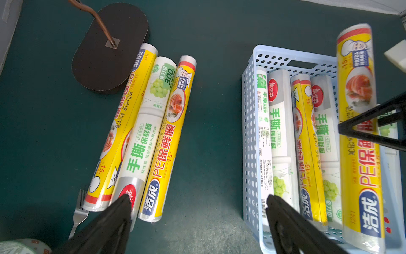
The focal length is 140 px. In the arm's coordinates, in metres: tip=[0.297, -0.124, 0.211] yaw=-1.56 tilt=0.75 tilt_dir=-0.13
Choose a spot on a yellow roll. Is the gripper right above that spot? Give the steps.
Yellow roll: pixel (356, 87)
Going straight down, the gripper lands at: (187, 177)
Gap right in the picture ≈ 0.240 m
Gap up in the picture ≈ 0.125 m
Picture right, in the arm's axes = (cos(yaw), sin(yaw)) = (cos(-1.56), sin(-1.56)) = (0.011, -1.000)
Picture up, in the arm's axes = (-sin(yaw), cos(yaw)) = (1.000, 0.011)
Move = gap right × picture right + gap up × picture up = 0.240 × (0.011, -1.000) + 0.125 × (1.000, 0.011) = (0.128, -0.239) m
New position = tip + move = (0.297, -0.124) + (0.128, -0.239) = (0.425, -0.363) m
Distance to move = √(0.128² + (-0.239)²) = 0.271 m
Lined up (within 0.02 m)? 0.271 ≥ 0.02, so no
